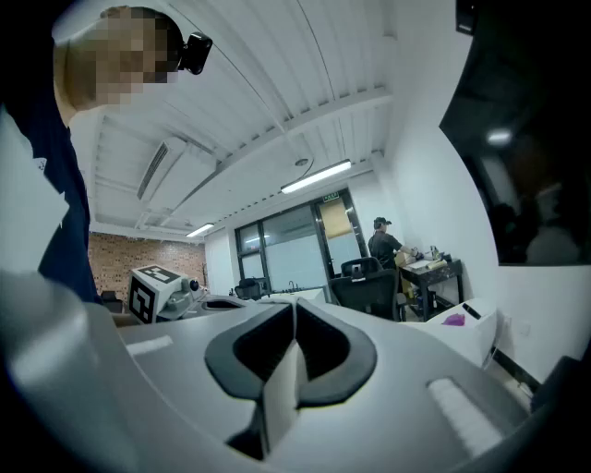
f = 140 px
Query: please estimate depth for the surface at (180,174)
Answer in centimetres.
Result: I'd say 141 centimeters.
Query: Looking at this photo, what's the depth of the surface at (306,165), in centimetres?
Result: Somewhere near 247 centimeters.
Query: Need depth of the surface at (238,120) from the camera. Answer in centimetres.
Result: The surface at (238,120) sits about 131 centimeters away.
